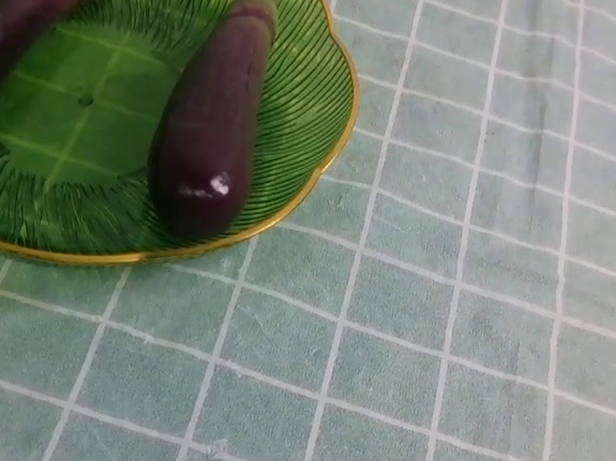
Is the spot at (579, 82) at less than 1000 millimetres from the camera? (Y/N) Y
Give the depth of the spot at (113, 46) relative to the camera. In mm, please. 494
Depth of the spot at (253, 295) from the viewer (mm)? 417
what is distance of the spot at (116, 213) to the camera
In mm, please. 426
